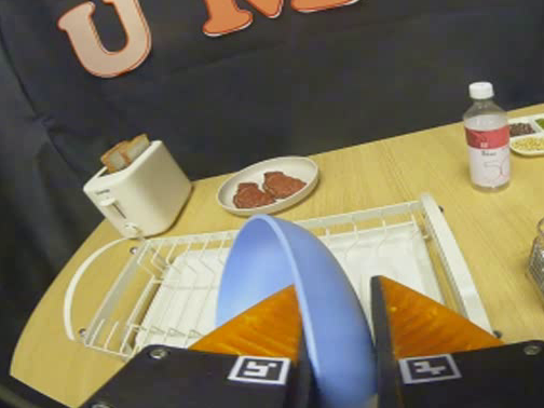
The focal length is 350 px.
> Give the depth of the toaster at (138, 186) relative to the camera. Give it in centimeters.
59.8
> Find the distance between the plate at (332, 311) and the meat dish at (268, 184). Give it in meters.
0.561
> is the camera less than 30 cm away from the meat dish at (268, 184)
No
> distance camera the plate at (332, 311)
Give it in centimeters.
11.4
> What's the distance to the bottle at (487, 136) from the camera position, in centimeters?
37.5
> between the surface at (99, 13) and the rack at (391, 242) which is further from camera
surface at (99, 13)
